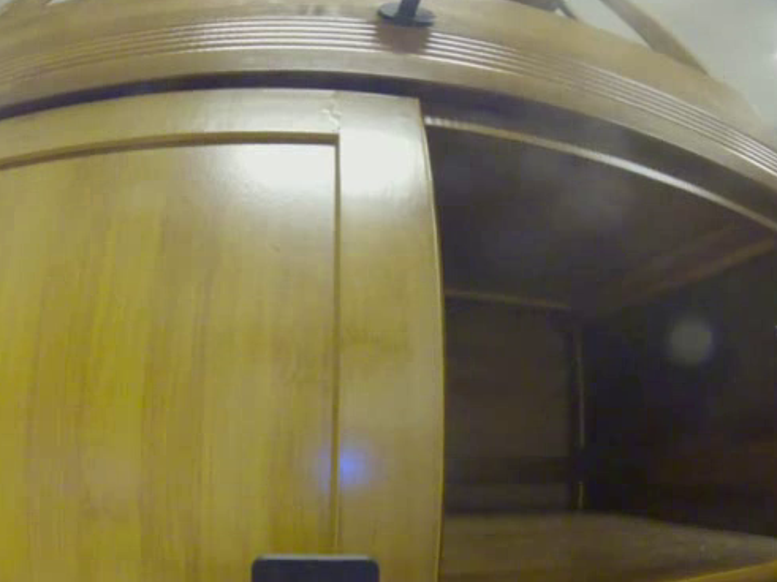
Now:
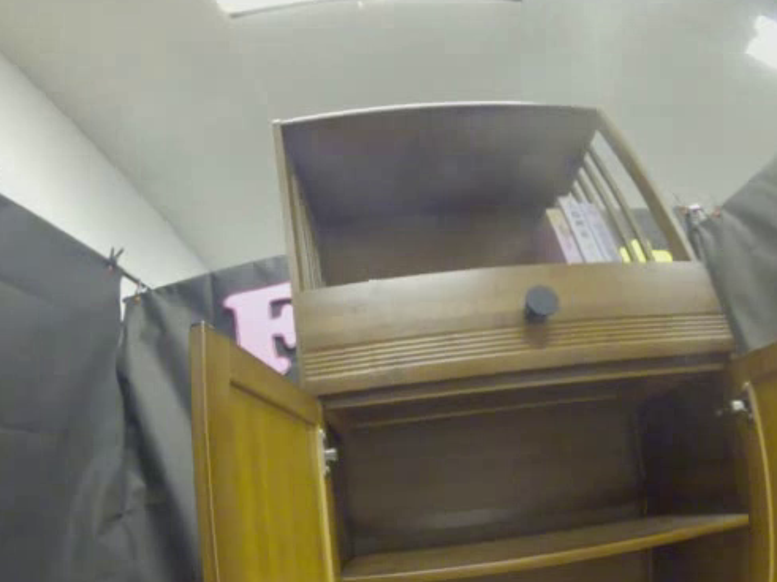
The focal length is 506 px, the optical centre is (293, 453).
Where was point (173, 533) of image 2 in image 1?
out of view
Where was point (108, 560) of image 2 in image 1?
out of view
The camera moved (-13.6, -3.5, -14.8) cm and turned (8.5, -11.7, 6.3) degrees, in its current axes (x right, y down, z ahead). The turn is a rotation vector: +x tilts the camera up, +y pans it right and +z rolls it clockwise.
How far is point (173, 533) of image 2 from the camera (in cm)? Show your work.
In image 1: out of view, so can't triangulate
Estimated depth ≈ 106.4 cm
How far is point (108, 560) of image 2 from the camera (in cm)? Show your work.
In image 1: out of view, so can't triangulate
Estimated depth ≈ 100.9 cm
